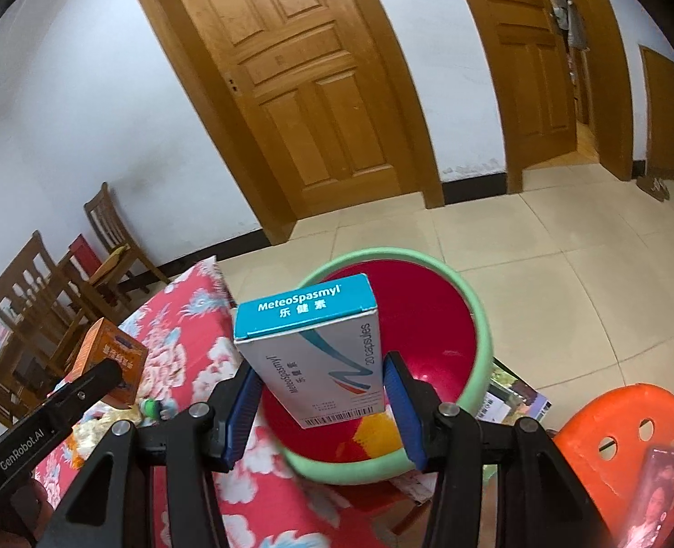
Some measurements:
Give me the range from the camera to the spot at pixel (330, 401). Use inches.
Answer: 4.7in
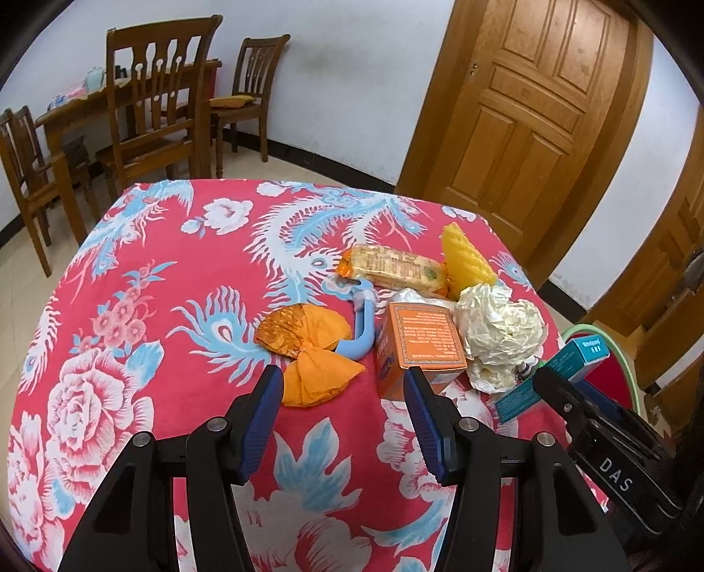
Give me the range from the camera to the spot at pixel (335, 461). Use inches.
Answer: 5.5in
